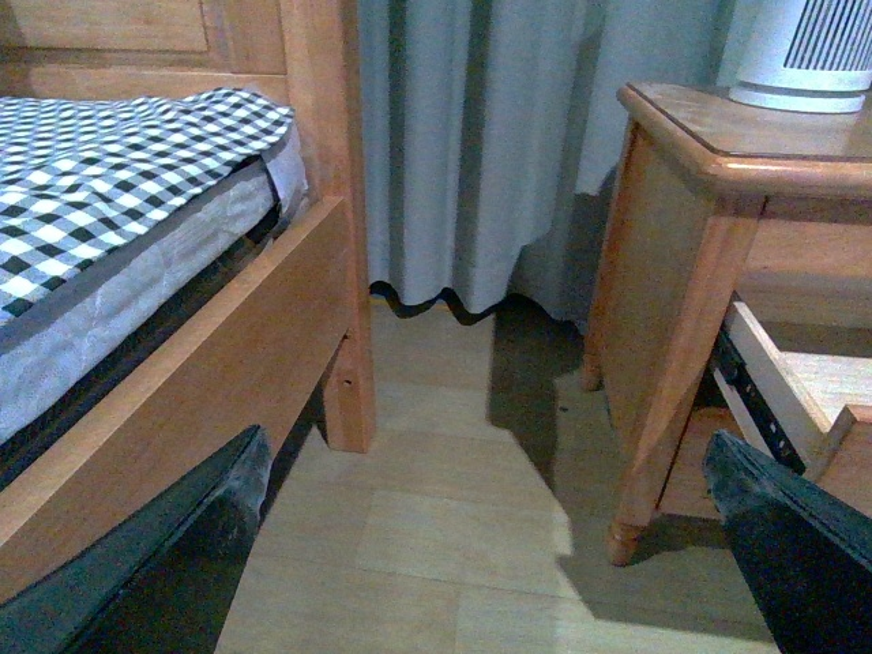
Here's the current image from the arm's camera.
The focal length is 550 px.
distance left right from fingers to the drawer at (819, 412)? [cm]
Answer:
Right 22.7 cm.
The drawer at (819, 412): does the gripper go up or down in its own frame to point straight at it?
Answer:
Down.
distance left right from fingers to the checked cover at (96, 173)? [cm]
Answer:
Left 21.0 cm.
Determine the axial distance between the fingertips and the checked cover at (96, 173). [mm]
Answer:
About 249 mm.
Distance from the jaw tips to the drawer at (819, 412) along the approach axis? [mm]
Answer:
About 184 mm.
